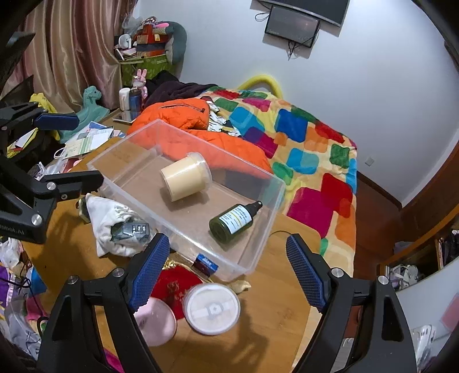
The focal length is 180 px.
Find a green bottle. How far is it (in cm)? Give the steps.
Pixel: (236, 219)
Endpoints: (230, 207), (244, 230)
Apparent span = √((244 - 230)² + (230 - 207)²) = 27 px
True span ≈ 3.7 cm
Depth = focal length · true span / apparent span = 180 · 3.7 / 27 = 24.7 cm
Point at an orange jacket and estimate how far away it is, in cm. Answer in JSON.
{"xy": [188, 114], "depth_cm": 42.3}
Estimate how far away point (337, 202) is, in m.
0.509
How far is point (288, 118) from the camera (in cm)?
71.0
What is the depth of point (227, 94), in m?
0.839
